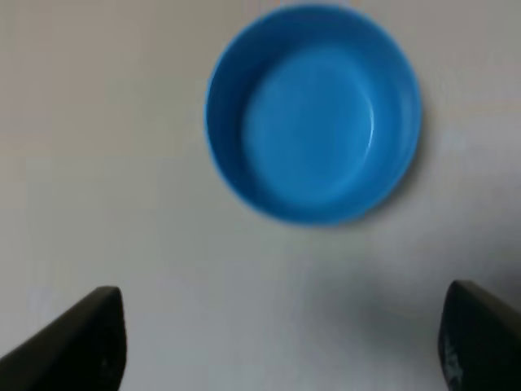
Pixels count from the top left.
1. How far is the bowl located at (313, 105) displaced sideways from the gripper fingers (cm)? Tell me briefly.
About 2.7 cm to the right.
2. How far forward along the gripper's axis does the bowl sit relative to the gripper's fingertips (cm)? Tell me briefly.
Approx. 19.5 cm.
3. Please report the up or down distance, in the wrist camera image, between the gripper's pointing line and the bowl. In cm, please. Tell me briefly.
About 1.1 cm up.
